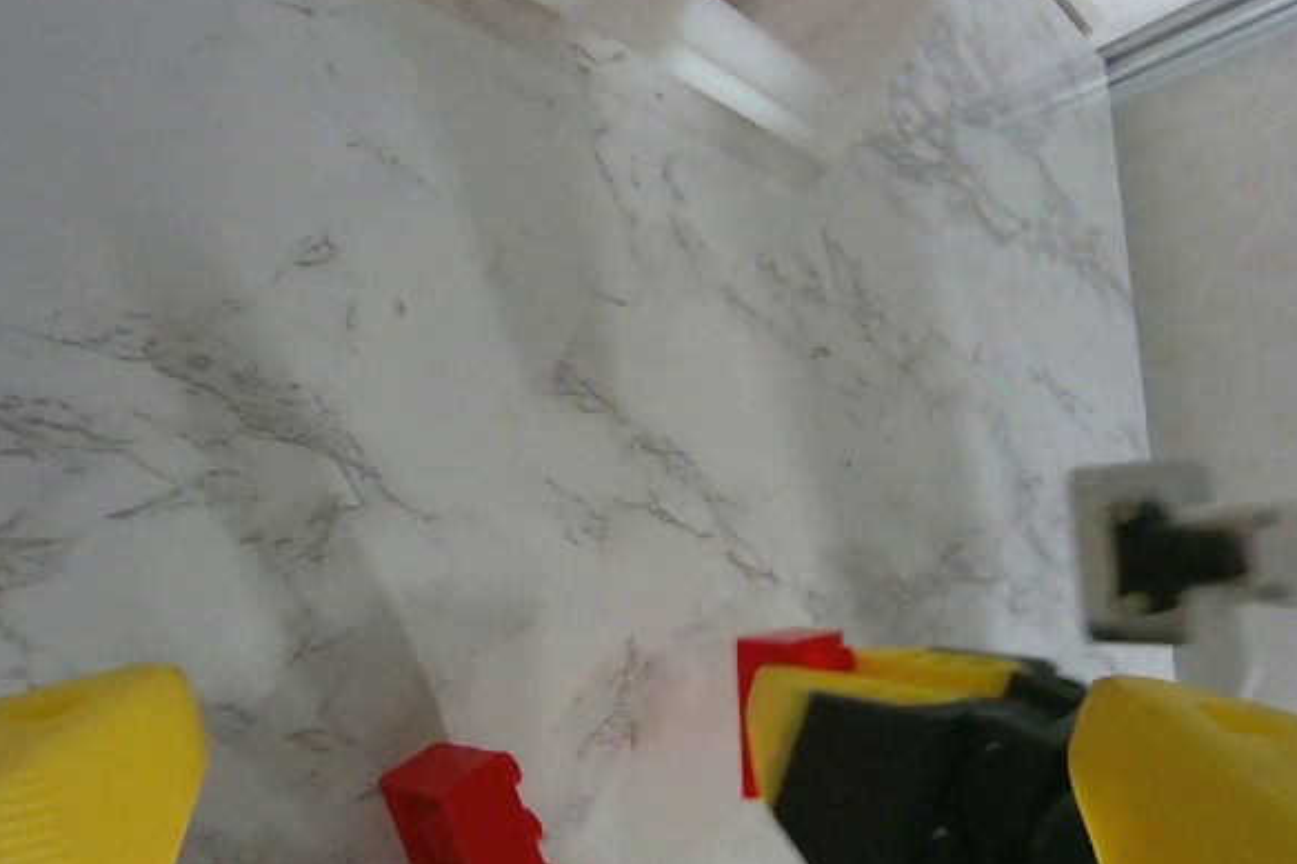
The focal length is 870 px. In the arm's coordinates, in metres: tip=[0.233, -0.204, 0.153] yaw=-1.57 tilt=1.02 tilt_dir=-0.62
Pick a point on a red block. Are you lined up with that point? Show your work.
Red block: pixel (469, 836)
Going straight down, the gripper lands at: (205, 683)
Error right in the picture ≈ 0.052 m
Error up in the picture ≈ -0.034 m
Picture right, in the arm's axes = (cos(yaw), sin(yaw)) = (cos(-1.57), sin(-1.57)) = (0.001, -1.000)
Picture up, in the arm's axes = (-sin(yaw), cos(yaw)) = (1.000, 0.001)
Move = error right × picture right + error up × picture up = 0.052 × (0.001, -1.000) + (-0.034) × (1.000, 0.001) = (-0.034, -0.052) m
Goal = tip + move = (0.233, -0.204) + (-0.034, -0.052) = (0.199, -0.256) m
Length of the move = √((-0.034)² + (-0.052)²) = 0.062 m
Lined up (within 0.02 m)? 0.062 ≥ 0.02, so no
